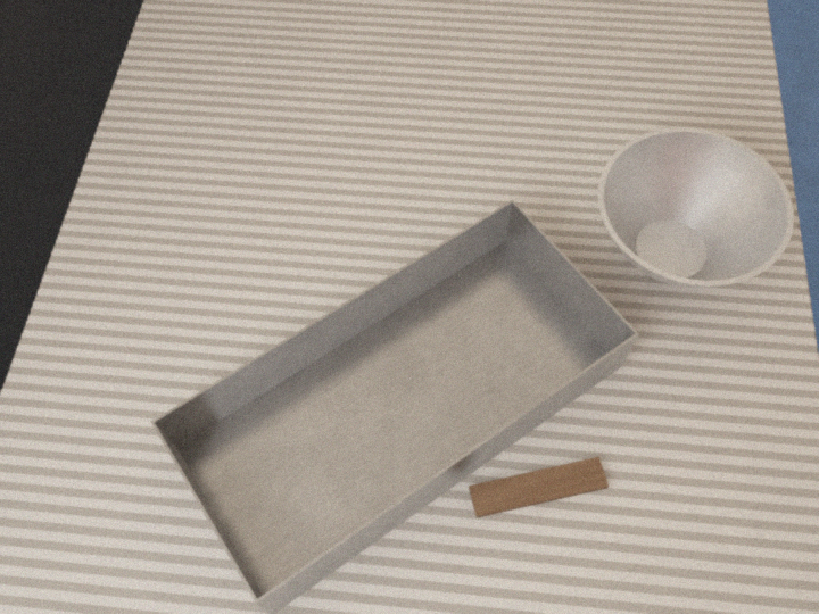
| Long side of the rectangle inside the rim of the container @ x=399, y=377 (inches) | 13.2 |
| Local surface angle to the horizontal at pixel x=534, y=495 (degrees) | 0 |
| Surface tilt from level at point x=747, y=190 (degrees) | 60 |
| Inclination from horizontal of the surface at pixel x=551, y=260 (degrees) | 90 |
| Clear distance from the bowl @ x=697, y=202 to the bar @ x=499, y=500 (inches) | 5.8 |
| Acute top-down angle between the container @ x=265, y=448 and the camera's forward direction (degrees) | 57 |
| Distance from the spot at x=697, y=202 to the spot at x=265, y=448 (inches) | 17.0 |
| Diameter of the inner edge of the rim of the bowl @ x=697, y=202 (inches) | 5.8 |
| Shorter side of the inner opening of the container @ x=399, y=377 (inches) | 6.0 |
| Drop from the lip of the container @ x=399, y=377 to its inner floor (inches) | 2.4 |
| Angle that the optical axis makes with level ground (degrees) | 62 |
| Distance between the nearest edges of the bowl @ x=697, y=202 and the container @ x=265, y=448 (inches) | 1.4 |
